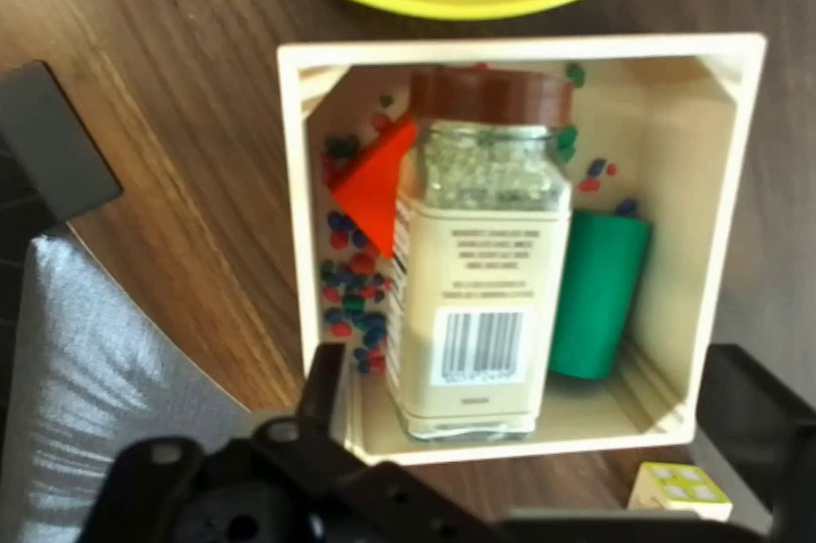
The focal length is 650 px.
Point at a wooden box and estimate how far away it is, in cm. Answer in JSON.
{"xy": [524, 49], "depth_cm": 17.1}
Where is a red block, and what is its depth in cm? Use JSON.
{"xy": [376, 186], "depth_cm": 20.2}
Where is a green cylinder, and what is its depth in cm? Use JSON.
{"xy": [600, 295], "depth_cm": 23.7}
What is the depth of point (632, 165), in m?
0.247
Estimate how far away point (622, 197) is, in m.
0.252
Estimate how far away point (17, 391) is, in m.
0.989
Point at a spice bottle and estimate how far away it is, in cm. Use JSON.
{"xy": [478, 278], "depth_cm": 17.1}
